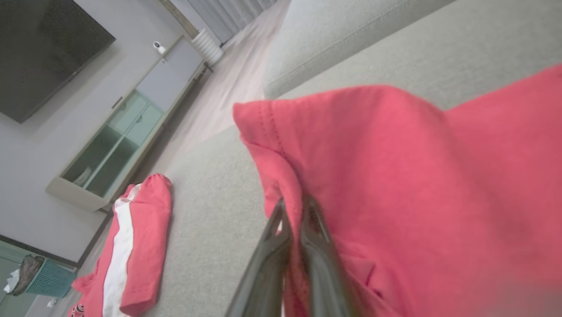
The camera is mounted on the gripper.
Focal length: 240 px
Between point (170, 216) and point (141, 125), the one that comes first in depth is point (170, 216).
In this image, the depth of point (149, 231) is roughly 0.30 m.
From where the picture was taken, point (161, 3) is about 3.10 m away.
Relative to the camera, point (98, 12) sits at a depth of 2.56 m.
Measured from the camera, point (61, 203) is 1.86 m away.
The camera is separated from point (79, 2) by 2.44 m.
